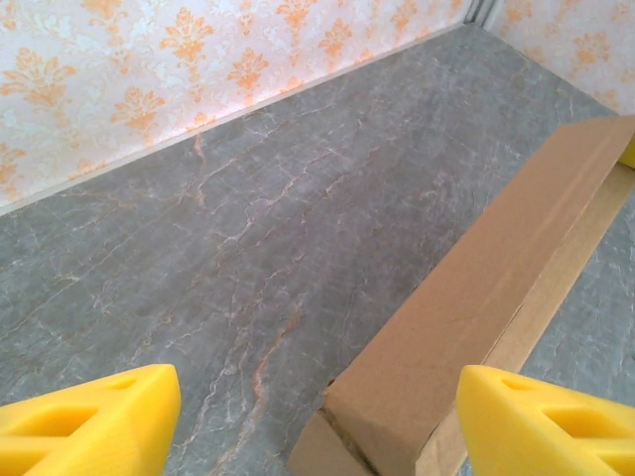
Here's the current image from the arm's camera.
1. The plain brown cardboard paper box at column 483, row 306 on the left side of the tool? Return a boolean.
false
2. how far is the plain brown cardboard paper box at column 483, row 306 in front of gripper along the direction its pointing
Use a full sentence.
The along-axis distance from the fingertips to the plain brown cardboard paper box at column 483, row 306 works out to 0.085 meters.
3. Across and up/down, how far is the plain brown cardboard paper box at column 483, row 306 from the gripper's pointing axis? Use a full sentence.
The alignment correction needed for the plain brown cardboard paper box at column 483, row 306 in gripper coordinates is 0.079 meters right and 0.038 meters down.
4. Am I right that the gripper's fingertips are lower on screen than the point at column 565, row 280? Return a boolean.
True.
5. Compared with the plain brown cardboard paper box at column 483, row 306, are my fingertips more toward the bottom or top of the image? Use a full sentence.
The fingertips are closer to the bottom edge than the plain brown cardboard paper box at column 483, row 306.
